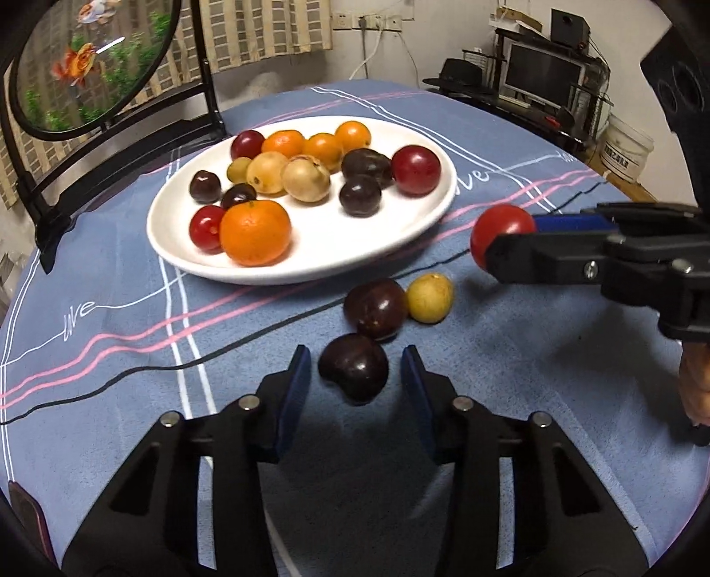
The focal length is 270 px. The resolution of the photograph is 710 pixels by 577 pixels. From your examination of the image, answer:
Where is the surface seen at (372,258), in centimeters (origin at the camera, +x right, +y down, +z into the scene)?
(0.9, -1.2, 13.8)

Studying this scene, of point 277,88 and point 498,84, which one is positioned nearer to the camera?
point 277,88

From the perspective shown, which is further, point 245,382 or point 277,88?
point 277,88

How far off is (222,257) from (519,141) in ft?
1.31

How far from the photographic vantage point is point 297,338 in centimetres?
13.9

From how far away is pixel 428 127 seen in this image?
1.014 feet

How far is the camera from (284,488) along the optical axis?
91 millimetres

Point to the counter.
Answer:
(111, 400)

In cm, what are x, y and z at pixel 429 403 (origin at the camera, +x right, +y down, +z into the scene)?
(2.4, 4.0, 8.0)

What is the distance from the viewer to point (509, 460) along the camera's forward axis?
0.300 feet

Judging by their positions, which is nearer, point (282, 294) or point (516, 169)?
point (282, 294)

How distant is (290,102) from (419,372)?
1.657 ft

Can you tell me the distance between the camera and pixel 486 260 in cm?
9.2

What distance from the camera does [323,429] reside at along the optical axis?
10.9 centimetres

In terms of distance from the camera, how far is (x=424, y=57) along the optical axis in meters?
0.97

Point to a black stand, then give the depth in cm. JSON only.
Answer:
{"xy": [208, 74], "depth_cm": 25.9}

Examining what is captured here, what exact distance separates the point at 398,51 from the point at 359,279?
1.30 metres

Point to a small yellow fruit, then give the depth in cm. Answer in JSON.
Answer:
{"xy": [429, 298], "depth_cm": 13.0}

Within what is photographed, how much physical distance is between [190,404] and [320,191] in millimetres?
162

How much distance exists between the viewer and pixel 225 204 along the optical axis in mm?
177
